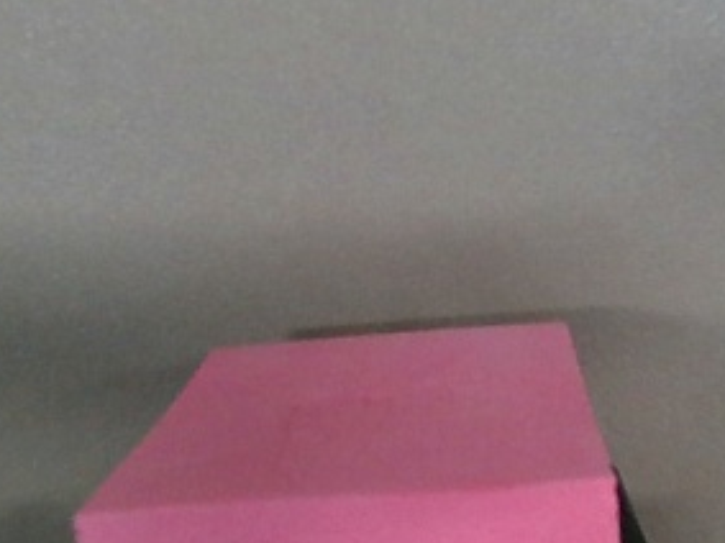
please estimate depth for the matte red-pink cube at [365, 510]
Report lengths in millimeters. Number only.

108

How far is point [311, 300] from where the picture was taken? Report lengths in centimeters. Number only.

18.4

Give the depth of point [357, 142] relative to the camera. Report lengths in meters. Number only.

0.178

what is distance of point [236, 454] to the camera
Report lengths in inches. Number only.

4.8

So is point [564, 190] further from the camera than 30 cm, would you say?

Nope.

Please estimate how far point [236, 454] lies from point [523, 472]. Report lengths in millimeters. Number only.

35

